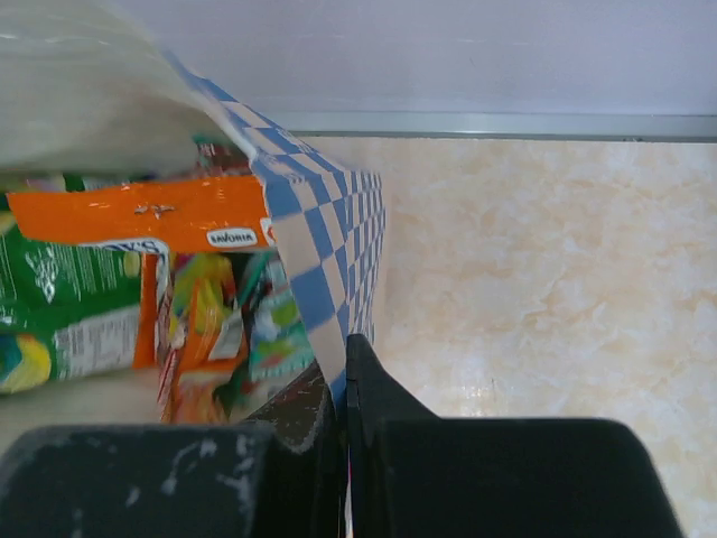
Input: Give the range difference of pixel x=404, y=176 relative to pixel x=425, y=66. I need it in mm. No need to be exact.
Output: 59
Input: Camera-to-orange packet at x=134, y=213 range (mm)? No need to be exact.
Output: 188
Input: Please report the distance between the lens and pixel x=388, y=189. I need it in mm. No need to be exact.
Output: 428
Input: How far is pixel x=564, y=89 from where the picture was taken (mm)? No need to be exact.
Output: 389
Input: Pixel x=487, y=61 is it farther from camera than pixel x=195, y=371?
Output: yes
